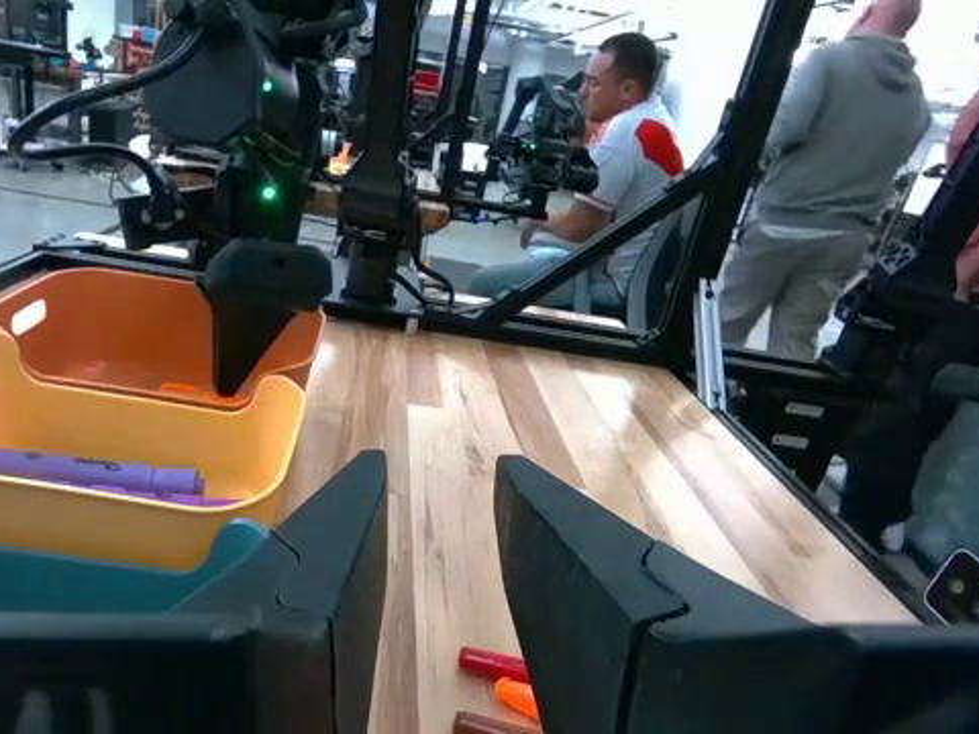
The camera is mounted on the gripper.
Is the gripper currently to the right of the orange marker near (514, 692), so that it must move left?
No
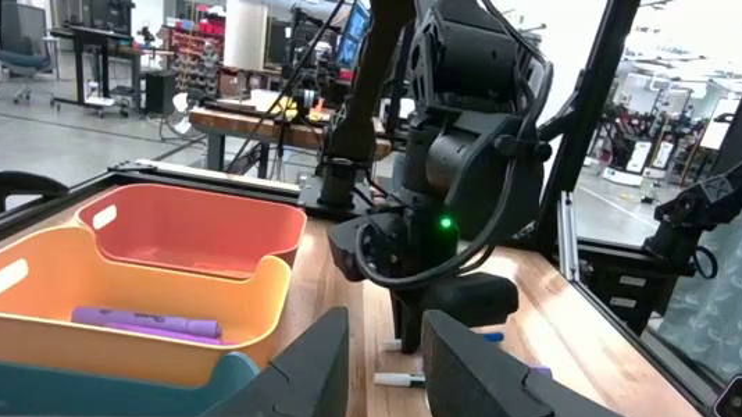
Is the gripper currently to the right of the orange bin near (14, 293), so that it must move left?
Yes
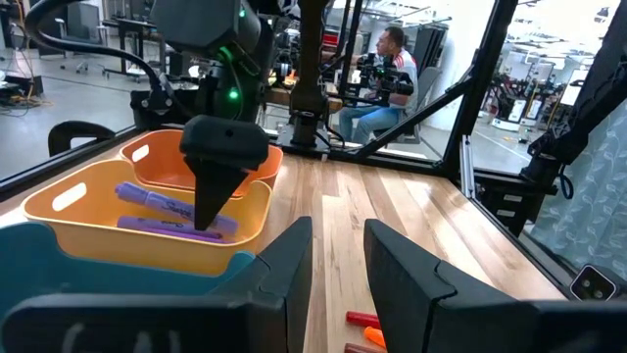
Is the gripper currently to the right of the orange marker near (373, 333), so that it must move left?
No
